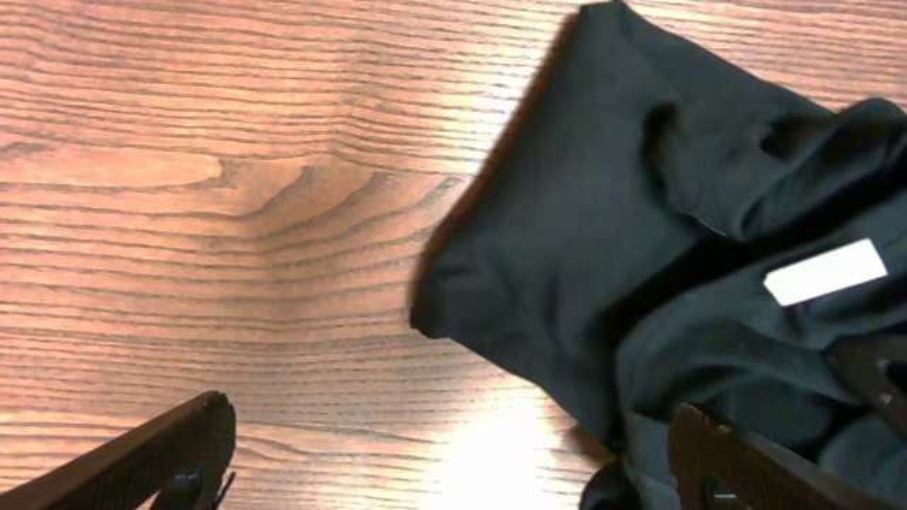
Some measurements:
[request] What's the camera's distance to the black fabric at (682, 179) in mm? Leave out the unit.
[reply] 187
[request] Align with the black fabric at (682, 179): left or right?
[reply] right
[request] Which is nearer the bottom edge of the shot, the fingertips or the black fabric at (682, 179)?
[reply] the fingertips
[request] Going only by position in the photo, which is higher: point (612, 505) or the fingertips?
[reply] the fingertips
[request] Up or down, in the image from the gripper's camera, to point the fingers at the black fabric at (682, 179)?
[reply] up
